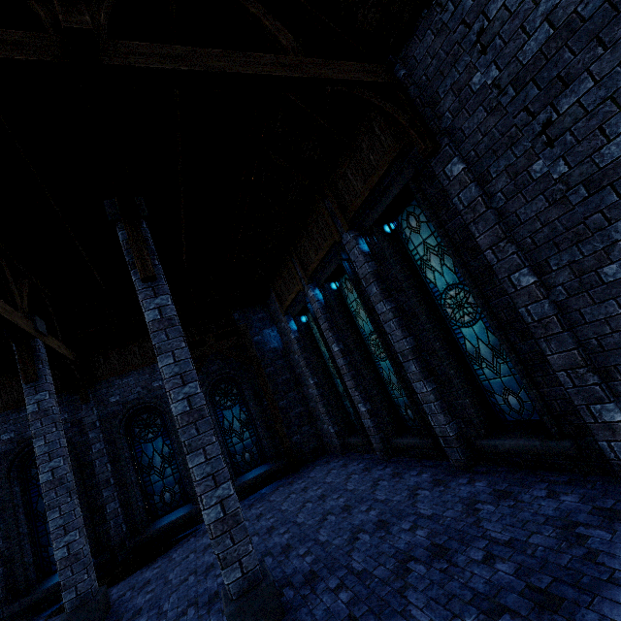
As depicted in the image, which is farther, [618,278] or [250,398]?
[250,398]

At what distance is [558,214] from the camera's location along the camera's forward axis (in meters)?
3.84

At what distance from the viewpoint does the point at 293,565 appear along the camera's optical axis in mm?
5590

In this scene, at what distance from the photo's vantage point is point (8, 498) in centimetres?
922

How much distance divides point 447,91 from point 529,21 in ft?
3.72

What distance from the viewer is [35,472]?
10109 millimetres

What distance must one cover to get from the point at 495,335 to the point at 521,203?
2.08m

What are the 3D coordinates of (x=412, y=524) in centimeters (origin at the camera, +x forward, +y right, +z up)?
(523, 173, -361)

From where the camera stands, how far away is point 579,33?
3.25 metres

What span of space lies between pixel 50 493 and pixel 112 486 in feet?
12.2

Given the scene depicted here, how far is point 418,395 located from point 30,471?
1238cm

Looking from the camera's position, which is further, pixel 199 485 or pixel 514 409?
pixel 514 409

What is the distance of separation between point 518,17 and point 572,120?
4.64 feet

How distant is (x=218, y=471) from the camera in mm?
4785

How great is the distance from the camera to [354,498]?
287 inches

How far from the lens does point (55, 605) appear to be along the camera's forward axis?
8883 millimetres

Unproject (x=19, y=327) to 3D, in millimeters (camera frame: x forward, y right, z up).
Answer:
(7199, -6738, -394)

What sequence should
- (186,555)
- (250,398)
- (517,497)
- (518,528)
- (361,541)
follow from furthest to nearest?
(250,398) → (186,555) → (361,541) → (517,497) → (518,528)

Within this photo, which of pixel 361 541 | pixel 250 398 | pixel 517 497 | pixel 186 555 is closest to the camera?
pixel 517 497

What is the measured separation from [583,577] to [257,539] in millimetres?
6449

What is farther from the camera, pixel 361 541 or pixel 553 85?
pixel 361 541

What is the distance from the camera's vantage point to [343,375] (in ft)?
32.0

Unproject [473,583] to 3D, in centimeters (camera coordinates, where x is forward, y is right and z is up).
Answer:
(356, 187, -313)
